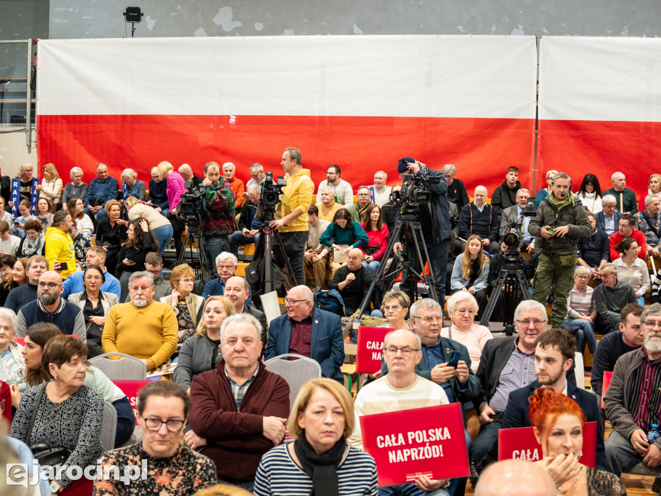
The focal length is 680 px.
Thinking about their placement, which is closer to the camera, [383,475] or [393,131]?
[383,475]

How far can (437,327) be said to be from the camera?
3.61 metres

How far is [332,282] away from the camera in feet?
20.4

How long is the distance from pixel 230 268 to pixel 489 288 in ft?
7.87

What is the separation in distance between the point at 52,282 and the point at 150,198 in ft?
12.4

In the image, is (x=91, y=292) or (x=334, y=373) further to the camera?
(x=91, y=292)

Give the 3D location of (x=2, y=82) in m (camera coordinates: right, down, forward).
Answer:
(-4.50, -2.27, 9.39)

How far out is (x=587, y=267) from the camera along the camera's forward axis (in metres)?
5.86

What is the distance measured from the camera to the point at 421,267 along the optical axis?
5.64 metres

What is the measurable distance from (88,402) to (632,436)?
2502mm

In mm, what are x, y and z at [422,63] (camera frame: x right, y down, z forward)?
(1104, -2213, 8203)

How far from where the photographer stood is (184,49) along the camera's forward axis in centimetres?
870

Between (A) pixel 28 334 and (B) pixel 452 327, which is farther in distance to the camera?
(B) pixel 452 327

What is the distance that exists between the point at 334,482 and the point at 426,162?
21.4 ft

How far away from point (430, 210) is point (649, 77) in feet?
12.6

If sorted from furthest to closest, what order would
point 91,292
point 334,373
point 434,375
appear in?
point 91,292
point 334,373
point 434,375

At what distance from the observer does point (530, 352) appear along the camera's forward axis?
11.6ft

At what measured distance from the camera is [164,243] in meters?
7.21

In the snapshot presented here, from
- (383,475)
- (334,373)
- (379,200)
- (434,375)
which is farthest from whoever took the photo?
(379,200)

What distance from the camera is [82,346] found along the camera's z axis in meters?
2.89

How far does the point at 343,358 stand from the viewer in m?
4.18

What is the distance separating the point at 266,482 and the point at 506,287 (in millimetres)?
3717

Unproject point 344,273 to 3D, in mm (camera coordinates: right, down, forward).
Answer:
(125, 229, 6133)
